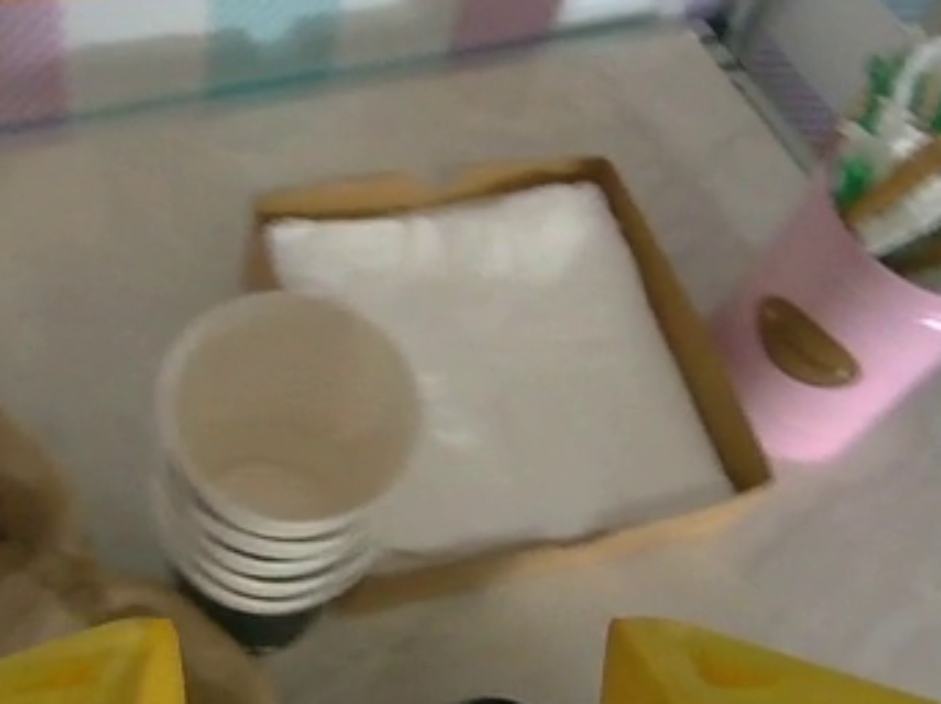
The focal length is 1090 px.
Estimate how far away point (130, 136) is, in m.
0.646
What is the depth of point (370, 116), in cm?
69.2
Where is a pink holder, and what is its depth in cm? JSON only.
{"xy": [840, 353], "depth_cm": 51.7}
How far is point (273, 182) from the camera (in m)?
0.645
